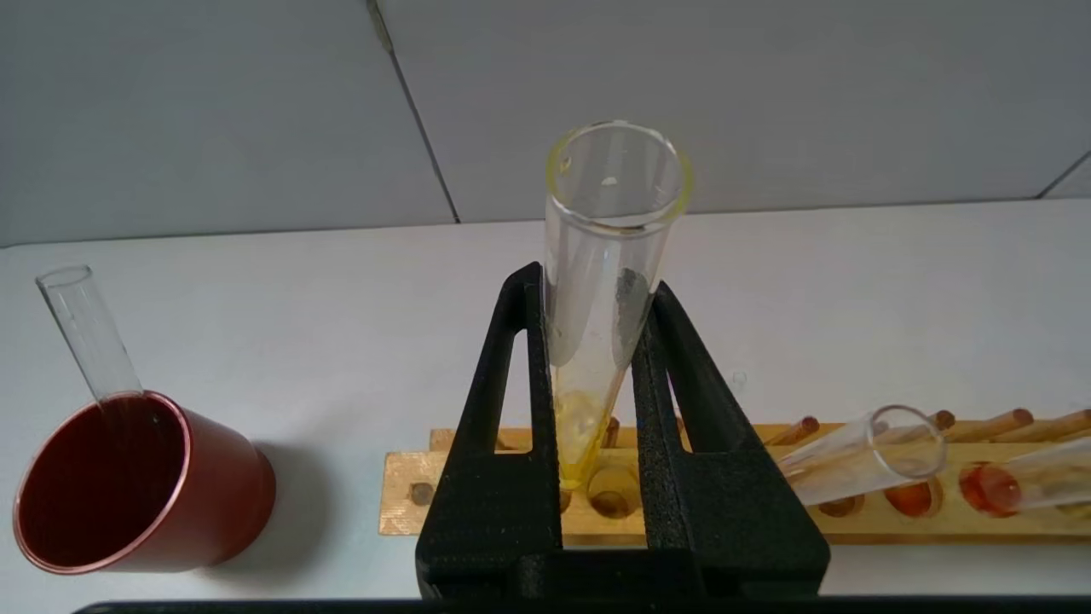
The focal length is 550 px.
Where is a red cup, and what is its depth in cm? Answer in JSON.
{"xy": [149, 500], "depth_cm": 31.7}
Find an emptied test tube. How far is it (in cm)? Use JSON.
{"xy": [884, 453], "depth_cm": 13.5}
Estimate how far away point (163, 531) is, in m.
0.24
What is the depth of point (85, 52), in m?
0.28
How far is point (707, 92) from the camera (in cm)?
30.4
